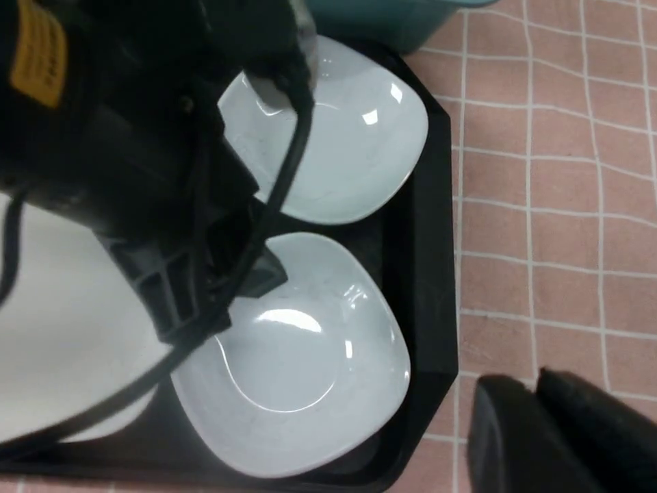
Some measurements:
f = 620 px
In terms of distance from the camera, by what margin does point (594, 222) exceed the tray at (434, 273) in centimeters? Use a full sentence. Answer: Taking the tray at (434, 273) as the reference, point (594, 222) is farther away by 7.4 centimetres.
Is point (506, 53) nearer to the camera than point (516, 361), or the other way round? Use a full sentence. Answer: For point (516, 361) versus point (506, 53), closer to the camera is point (516, 361).
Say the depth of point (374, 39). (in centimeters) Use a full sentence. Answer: From the lens, point (374, 39) is about 45.4 centimetres away.
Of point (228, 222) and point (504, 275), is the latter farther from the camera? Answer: Yes
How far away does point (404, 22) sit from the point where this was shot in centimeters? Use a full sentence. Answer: From the lens, point (404, 22) is about 42.4 centimetres away.
